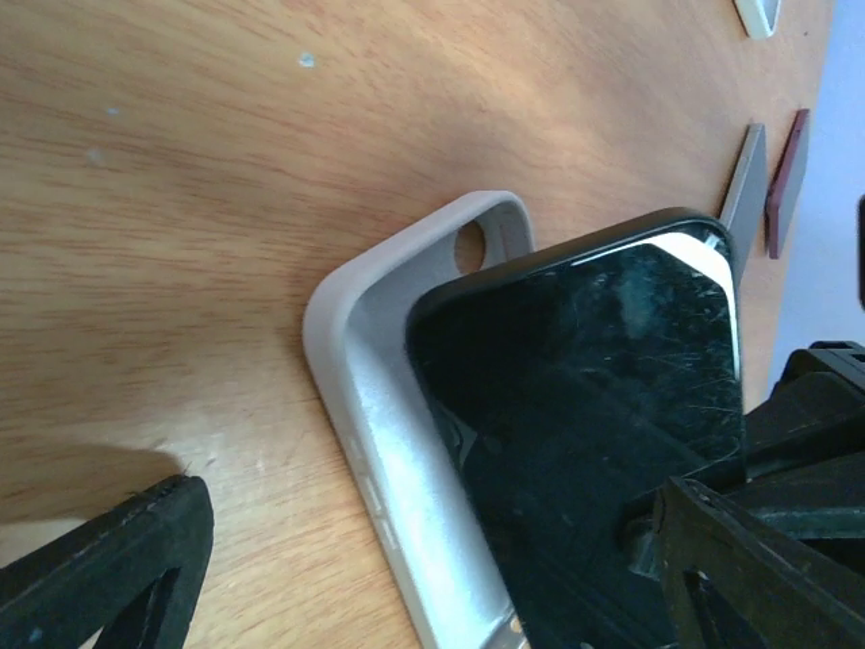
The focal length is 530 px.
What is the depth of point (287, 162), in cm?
10.2
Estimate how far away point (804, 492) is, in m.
0.13
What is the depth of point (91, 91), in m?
0.08
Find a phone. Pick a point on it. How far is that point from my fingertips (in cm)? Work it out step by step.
Where the fingertips would meet: at (431, 508), depth ≈ 9.5 cm
Phone: at (577, 371), depth ≈ 11.5 cm
Forward = object depth - fingertip depth = 11.5 - 9.5 = 2.0 cm
Right of the fingertips ≈ 3.2 cm
Down from the fingertips ≈ -2.3 cm
Total distance = √(forward² + right² + down²) = √(2.0² + 3.2² + (-2.3)²) = 4.4 cm
